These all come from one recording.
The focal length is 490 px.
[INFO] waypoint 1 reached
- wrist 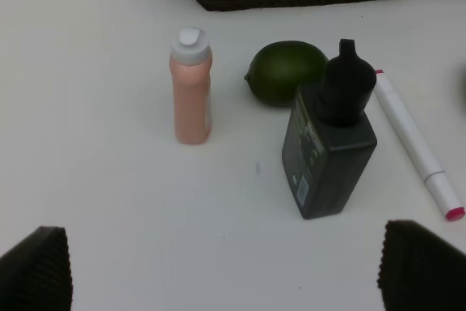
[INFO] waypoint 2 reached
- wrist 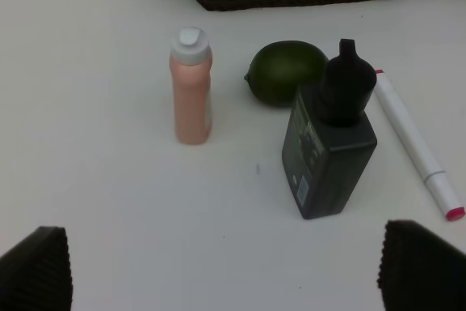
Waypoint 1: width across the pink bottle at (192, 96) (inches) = 1.2
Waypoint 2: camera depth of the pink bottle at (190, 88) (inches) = 14.7
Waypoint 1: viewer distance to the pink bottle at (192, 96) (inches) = 15.0
